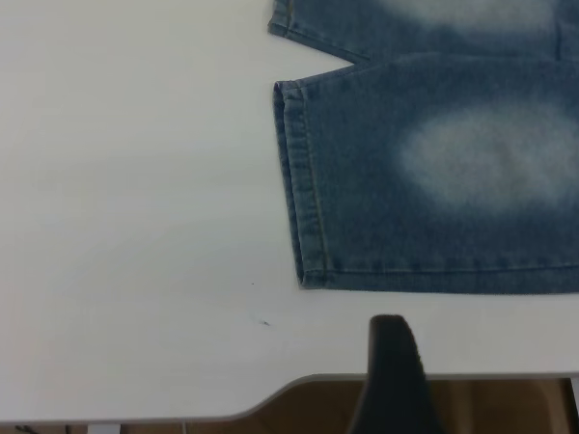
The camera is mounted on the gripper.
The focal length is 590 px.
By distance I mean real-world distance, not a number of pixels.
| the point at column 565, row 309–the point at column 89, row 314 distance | 342 mm |
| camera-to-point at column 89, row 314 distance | 419 mm |
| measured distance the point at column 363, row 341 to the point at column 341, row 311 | 27 mm |
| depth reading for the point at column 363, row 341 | 416 mm |
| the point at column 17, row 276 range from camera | 431 mm |
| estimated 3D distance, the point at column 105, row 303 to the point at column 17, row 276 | 68 mm |
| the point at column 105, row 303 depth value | 423 mm |
